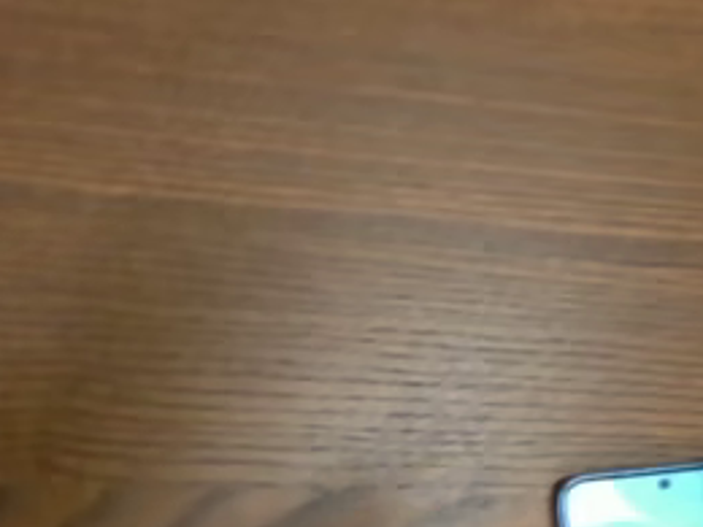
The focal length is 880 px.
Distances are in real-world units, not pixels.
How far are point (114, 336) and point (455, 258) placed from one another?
0.11 metres

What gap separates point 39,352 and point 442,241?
13.0 centimetres

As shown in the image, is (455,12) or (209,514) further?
(455,12)

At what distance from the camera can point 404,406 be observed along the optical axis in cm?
28.6

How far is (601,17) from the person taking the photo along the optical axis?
0.33 metres

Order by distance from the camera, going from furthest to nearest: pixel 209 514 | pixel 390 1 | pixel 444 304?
1. pixel 390 1
2. pixel 444 304
3. pixel 209 514

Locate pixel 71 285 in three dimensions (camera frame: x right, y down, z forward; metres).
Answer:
(-0.084, 0.007, 0.285)

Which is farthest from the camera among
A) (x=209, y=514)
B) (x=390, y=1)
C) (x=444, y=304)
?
(x=390, y=1)

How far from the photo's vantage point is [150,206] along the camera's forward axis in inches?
11.52

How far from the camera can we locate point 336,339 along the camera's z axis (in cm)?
28.9

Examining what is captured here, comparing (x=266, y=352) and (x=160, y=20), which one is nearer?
(x=266, y=352)

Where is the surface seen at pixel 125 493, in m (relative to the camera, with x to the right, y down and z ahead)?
(-0.067, 0.070, 0.272)

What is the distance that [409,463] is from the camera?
0.28m

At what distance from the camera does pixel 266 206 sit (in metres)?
0.30

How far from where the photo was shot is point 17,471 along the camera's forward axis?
27.0cm

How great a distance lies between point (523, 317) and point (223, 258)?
0.10 m

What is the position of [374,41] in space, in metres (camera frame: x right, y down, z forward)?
(0.009, -0.076, 0.314)

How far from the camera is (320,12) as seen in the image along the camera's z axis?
0.31 metres

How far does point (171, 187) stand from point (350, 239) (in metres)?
0.06

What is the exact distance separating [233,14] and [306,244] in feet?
0.27

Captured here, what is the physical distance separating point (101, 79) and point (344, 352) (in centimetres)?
11.6

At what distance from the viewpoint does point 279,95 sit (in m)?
0.30
